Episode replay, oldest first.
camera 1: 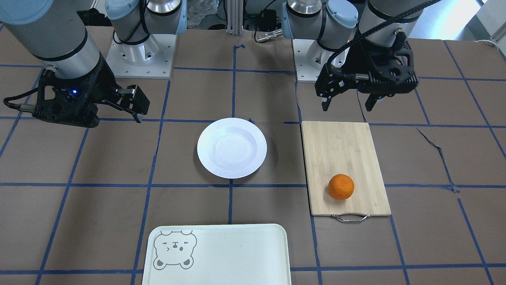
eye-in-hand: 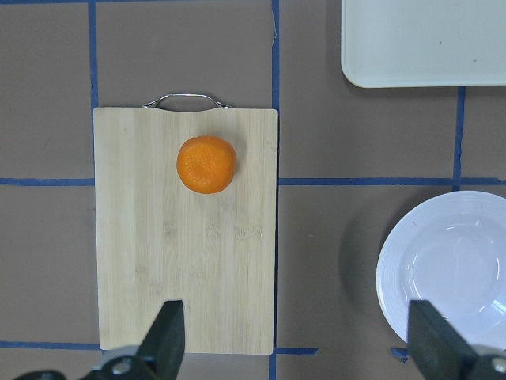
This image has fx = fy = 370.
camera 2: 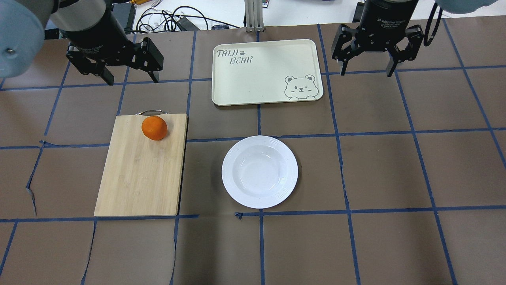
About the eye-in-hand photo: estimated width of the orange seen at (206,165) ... 69 mm
